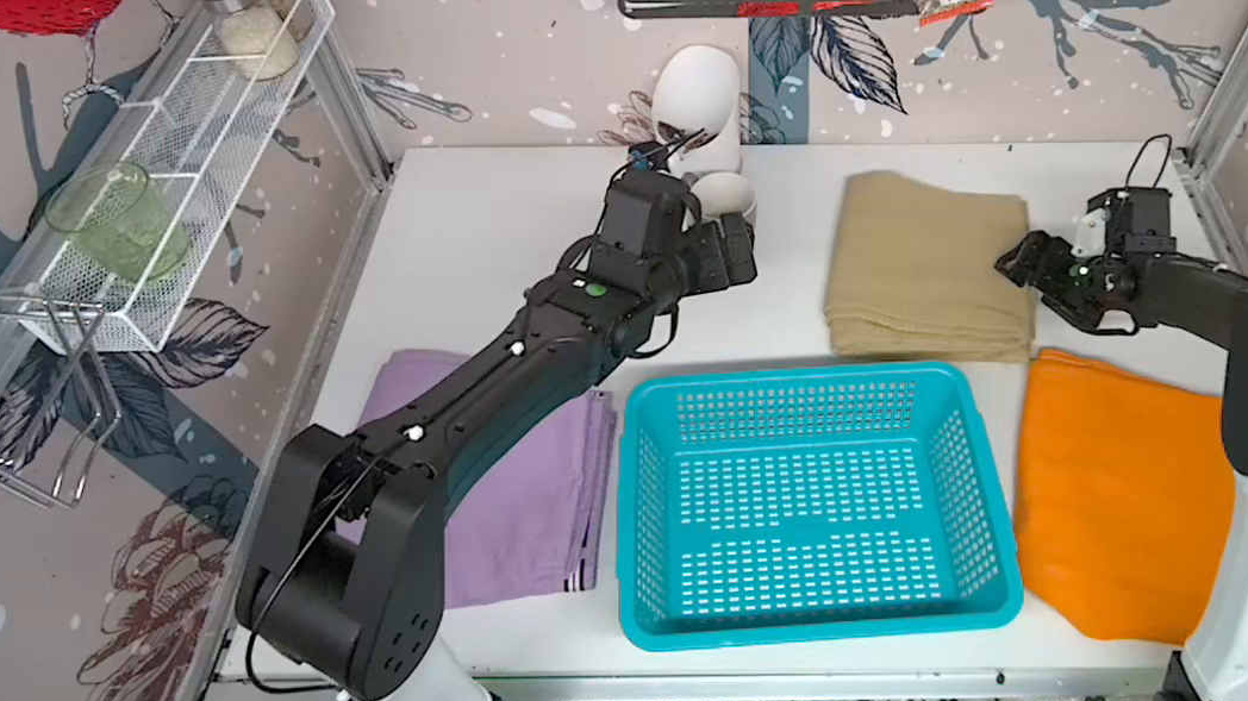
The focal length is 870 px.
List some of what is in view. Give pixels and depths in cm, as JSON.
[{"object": "green glass cup", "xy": [114, 212], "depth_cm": 70.6}, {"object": "teal plastic basket", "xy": [750, 519], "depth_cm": 90.4}]
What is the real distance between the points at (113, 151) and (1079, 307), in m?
0.936
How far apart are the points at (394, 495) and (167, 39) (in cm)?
65.3
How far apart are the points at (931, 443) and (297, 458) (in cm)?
64.0
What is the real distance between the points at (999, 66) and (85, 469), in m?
1.085
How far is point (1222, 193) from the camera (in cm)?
125.4
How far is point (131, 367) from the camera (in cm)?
80.8
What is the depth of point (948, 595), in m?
0.848
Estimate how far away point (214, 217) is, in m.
0.749
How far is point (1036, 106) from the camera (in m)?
1.241
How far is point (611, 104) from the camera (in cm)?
122.4
